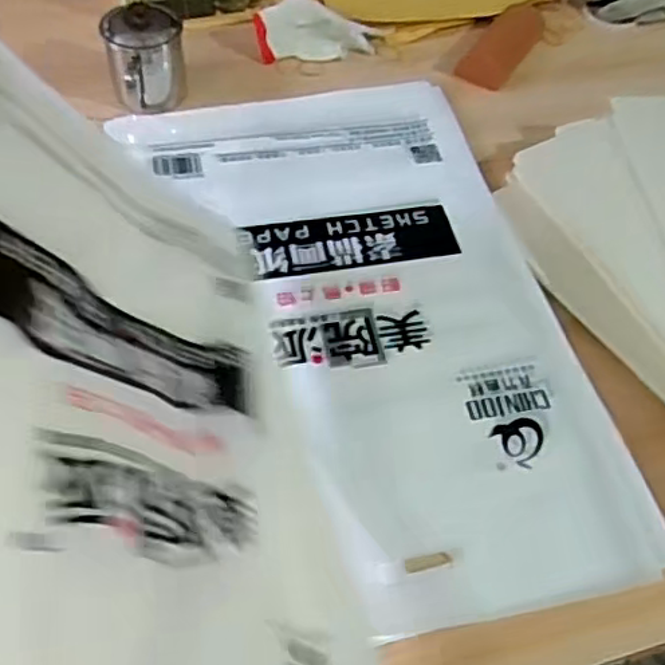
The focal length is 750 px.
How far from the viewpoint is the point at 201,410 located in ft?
1.715

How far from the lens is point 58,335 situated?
1.460 ft

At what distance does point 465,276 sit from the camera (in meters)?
0.769

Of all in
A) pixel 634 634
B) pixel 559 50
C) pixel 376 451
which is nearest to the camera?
pixel 634 634

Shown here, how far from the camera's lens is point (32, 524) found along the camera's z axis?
0.354 metres

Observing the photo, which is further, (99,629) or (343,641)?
(343,641)

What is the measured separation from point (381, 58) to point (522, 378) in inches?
19.46

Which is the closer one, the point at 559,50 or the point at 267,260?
the point at 267,260

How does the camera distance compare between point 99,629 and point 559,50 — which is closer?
point 99,629

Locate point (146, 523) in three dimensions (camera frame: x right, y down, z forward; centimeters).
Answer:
(-10.1, 10.4, 41.5)

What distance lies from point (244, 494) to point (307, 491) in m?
0.101

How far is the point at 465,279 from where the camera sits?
0.768m

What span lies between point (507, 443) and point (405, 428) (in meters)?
0.091

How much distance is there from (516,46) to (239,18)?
371 millimetres

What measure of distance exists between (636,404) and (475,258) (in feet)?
0.701

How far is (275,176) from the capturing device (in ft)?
2.790

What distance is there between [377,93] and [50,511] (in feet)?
2.338

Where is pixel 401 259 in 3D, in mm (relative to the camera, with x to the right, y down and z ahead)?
(72, -76, 787)

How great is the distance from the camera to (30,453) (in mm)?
373

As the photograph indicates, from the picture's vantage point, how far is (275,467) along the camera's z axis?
57.9 centimetres

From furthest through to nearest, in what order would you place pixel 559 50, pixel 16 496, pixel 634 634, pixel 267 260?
pixel 559 50 → pixel 267 260 → pixel 634 634 → pixel 16 496

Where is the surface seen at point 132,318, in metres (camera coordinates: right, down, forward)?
(-0.140, -0.010, 0.531)

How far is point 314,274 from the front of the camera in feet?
2.527
